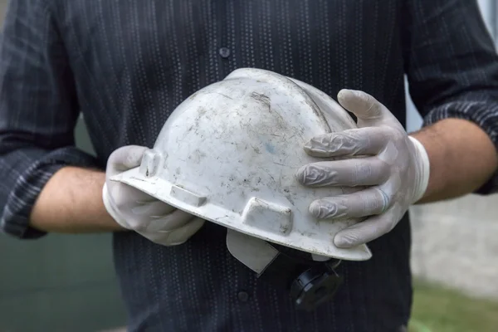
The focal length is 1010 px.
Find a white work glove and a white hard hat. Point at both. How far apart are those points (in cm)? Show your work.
White work glove: pixel (373, 171), depth ≈ 103.9 cm
White hard hat: pixel (248, 160), depth ≈ 99.5 cm
Difference across the image ≈ 12.9 cm
Depth difference = 103.9 - 99.5 = 4.4 cm
Straight-line distance = √(difference across the image² + depth difference²) = √(12.9² + 4.4²) = 13.6 cm
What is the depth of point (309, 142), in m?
1.008
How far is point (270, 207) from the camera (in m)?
0.992
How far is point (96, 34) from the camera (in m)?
1.295
